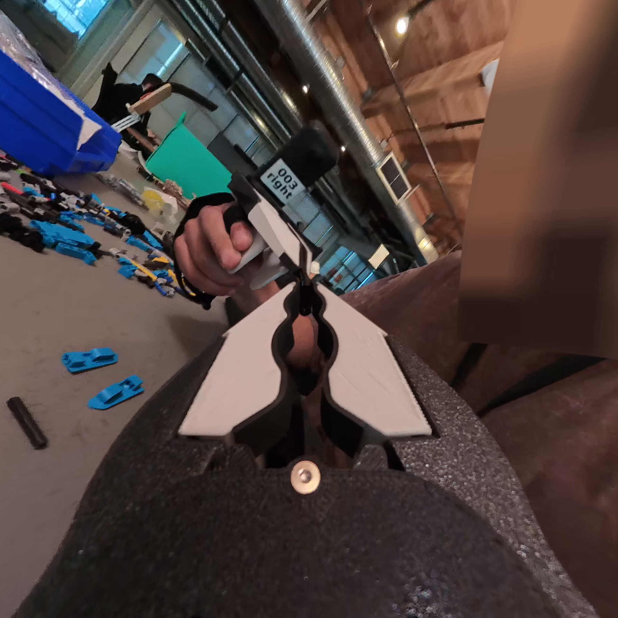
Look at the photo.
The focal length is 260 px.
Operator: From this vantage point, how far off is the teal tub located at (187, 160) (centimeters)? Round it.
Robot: The teal tub located at (187, 160) sits about 122 cm away.
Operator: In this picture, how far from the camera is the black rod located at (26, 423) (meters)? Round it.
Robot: Roughly 0.13 m.
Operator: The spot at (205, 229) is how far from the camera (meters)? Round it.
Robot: 0.21 m.
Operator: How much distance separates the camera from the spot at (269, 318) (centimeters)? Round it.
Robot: 10 cm or so.
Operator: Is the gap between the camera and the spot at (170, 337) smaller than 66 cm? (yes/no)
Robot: yes
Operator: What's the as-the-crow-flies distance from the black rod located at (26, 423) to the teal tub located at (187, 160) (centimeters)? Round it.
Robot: Estimated: 140 cm.
